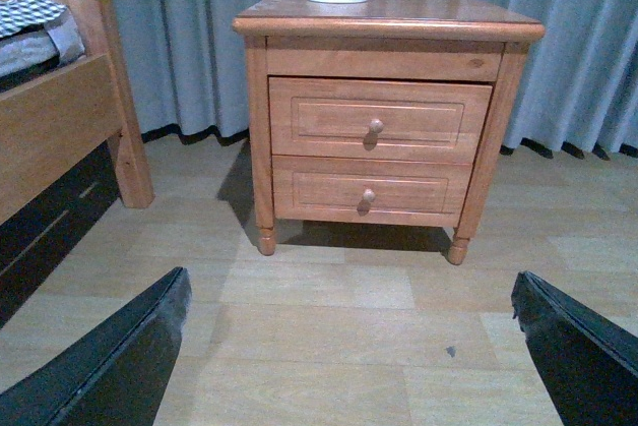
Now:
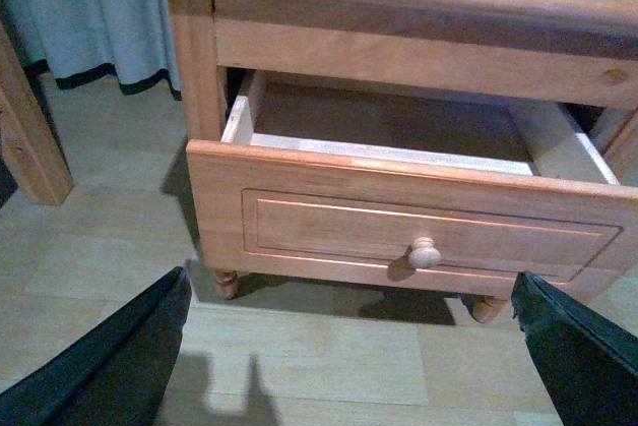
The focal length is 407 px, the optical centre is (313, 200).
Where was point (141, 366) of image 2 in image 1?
on the gripper
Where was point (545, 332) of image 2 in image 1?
on the gripper
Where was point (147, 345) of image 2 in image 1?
on the gripper
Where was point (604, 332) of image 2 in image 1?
on the gripper
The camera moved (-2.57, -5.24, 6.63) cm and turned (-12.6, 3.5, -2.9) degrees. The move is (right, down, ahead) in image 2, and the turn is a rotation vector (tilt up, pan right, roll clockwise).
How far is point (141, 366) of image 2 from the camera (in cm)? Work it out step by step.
In image 1: it moves with the camera, so can't triangulate
Estimated depth ≈ 7.8 cm
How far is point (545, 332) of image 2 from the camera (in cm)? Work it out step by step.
In image 1: it moves with the camera, so can't triangulate
Estimated depth ≈ 8.9 cm
